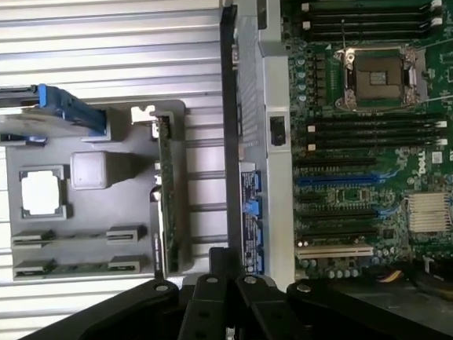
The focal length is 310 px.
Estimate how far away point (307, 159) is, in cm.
35.6
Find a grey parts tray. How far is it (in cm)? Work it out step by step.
Position in the image: (127, 227)
Opposite edges: (8, 195), (186, 187)
Span in pixels = √((186 - 8)² + (195 - 187)²) = 178 px
Real span ≈ 21.6 cm
Distance = focal length · real span / span in pixels = 310 · 21.6 / 178 = 37.6 cm
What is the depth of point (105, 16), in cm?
37.9
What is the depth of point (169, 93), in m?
0.379
